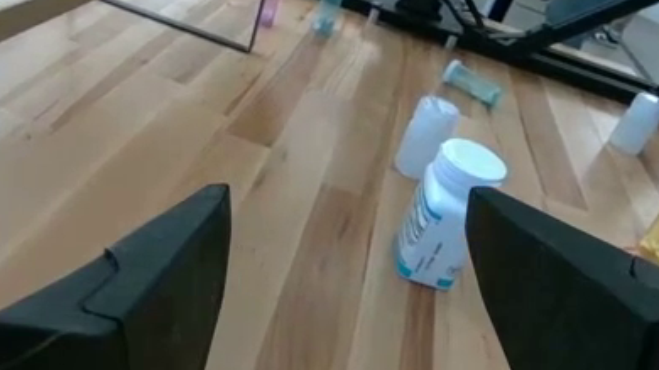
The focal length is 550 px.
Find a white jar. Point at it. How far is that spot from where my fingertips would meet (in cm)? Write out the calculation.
Where the fingertips would meet: pixel (360, 213), depth ≈ 11.0 cm
White jar: pixel (465, 166), depth ≈ 30.3 cm
Forward = object depth - fingertip depth = 30.3 - 11.0 = 19.3 cm
Right of the fingertips ≈ 7.6 cm
Down from the fingertips ≈ 0.8 cm
Straight-line distance = √(forward² + right² + down²) = √(19.3² + 7.6² + 0.8²) = 20.8 cm
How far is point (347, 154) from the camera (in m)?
0.436
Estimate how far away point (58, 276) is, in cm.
27.3
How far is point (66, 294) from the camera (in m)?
0.063
